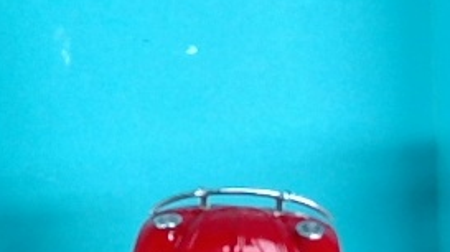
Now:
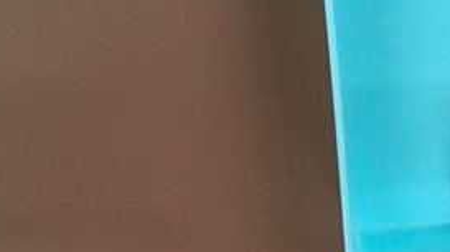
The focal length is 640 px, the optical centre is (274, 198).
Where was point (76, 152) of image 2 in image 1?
out of view
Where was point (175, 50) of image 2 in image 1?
out of view
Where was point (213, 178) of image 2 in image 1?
out of view
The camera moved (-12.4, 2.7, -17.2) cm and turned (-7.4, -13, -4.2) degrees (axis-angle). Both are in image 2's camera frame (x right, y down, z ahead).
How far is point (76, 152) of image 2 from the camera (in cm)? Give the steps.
In image 1: out of view, so can't triangulate
Depth ≈ 46.6 cm
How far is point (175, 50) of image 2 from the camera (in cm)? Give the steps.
In image 1: out of view, so can't triangulate
Depth ≈ 43.4 cm
